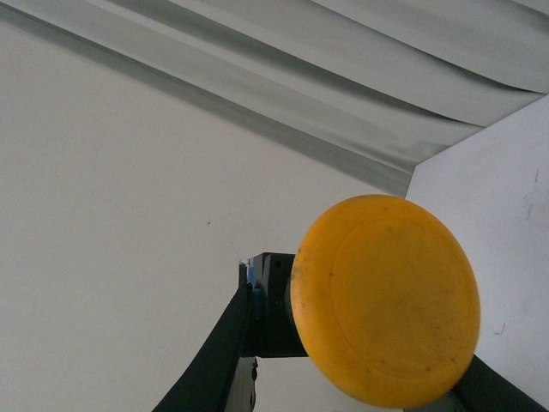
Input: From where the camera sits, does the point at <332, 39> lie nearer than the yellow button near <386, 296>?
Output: no
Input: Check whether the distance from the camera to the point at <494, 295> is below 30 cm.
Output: no
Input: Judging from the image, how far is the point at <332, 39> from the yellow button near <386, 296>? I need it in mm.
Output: The distance is about 511 mm.
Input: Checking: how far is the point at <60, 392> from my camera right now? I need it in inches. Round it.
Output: Estimated at 26 in.
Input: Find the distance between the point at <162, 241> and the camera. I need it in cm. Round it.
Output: It's 74 cm away.
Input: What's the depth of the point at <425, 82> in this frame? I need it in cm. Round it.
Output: About 53 cm from the camera.
